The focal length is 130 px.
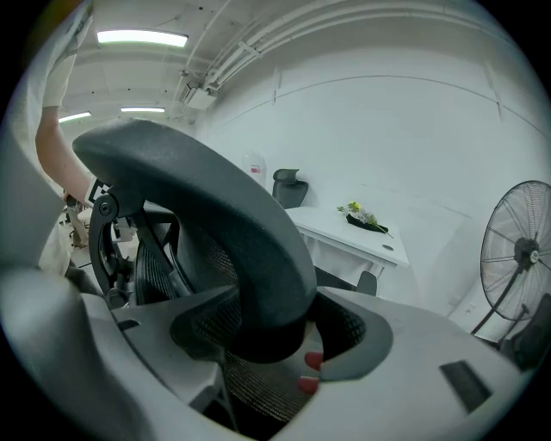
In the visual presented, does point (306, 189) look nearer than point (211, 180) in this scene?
No

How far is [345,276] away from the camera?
139.5cm

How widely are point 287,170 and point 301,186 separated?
0.278m

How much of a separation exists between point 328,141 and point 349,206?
0.741 m

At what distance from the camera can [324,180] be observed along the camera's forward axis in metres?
1.365

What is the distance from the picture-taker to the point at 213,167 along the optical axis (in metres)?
0.066

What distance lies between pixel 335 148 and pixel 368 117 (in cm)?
47.0

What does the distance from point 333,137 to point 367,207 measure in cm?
81.2

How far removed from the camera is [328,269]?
5.076 ft

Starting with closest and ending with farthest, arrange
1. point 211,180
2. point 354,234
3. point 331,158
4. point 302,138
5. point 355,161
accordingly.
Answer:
point 211,180 < point 354,234 < point 355,161 < point 331,158 < point 302,138

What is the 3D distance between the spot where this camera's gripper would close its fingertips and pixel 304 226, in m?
0.848

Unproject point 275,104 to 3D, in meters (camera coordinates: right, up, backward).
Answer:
(0.014, 1.790, -1.620)

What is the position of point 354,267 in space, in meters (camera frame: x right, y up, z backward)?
(0.904, -0.532, -1.313)

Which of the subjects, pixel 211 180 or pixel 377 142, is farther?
pixel 377 142

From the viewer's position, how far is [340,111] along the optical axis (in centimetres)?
107.3

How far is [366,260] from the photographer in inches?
47.66

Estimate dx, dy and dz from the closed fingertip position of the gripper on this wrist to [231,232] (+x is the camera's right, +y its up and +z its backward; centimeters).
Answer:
(-1.9, 4.6, 3.3)

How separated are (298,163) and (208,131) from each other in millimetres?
3808

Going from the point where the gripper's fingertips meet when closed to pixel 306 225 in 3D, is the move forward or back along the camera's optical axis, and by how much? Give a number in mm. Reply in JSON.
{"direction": "forward", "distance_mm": 812}

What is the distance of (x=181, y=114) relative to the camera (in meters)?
3.619

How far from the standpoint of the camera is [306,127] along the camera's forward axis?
1382 mm

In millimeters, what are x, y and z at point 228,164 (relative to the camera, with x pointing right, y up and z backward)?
(-27, 32, -70)

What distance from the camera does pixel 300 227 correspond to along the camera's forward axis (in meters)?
0.950

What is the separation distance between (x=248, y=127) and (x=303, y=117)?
4.038 ft

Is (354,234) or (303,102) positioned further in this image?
(303,102)

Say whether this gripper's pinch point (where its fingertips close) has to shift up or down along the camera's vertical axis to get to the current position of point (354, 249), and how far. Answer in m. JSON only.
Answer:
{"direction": "down", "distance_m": 0.116}

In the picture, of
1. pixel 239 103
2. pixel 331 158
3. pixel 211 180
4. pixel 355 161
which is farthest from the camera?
pixel 239 103
